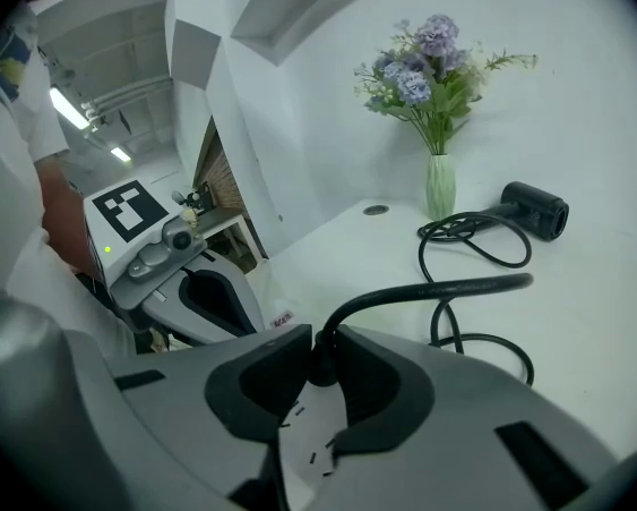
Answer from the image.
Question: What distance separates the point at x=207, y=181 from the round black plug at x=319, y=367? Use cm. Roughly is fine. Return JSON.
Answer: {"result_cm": 347}

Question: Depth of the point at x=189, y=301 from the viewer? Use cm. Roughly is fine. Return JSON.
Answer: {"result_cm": 13}

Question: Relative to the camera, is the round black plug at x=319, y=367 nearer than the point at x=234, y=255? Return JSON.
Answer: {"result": true}

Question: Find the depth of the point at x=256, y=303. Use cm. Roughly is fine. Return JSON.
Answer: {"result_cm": 16}

